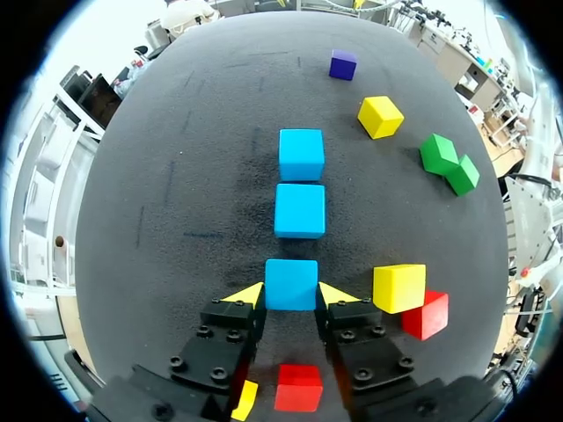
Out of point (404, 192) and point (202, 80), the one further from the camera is point (202, 80).
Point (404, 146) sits sixteen centimetres from the camera.
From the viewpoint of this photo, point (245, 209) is fourteen centimetres away.
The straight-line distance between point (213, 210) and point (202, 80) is twenty centimetres.
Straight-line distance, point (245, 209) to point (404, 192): fourteen centimetres.
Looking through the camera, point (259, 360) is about eleven centimetres away.
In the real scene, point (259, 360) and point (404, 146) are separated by twenty-four centimetres, point to point.
